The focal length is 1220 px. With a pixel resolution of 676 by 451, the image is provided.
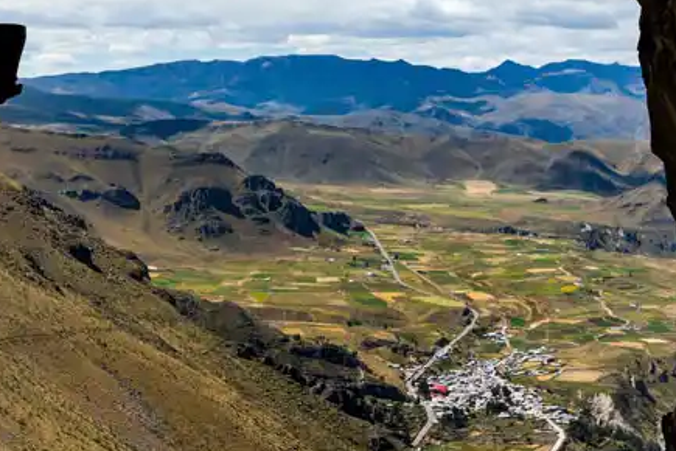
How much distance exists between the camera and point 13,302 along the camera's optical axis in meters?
46.1

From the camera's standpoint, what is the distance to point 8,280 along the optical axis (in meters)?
49.1

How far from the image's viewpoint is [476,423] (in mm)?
77306

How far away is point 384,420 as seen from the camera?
6441 centimetres

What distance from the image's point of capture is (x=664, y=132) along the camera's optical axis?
36.7 feet

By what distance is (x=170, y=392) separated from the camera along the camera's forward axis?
4215 centimetres

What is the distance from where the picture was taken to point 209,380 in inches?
1832

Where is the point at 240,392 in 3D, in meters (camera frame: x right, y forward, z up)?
(-3.77, 47.03, -6.41)

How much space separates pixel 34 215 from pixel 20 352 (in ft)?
94.8

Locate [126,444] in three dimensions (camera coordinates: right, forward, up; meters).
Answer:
(-6.20, 35.65, -6.43)

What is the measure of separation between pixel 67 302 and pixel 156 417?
545 inches

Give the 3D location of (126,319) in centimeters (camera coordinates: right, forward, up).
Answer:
(-960, 5509, -430)

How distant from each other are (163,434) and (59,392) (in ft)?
12.4

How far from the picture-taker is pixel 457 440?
71.1 meters

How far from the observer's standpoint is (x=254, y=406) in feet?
148
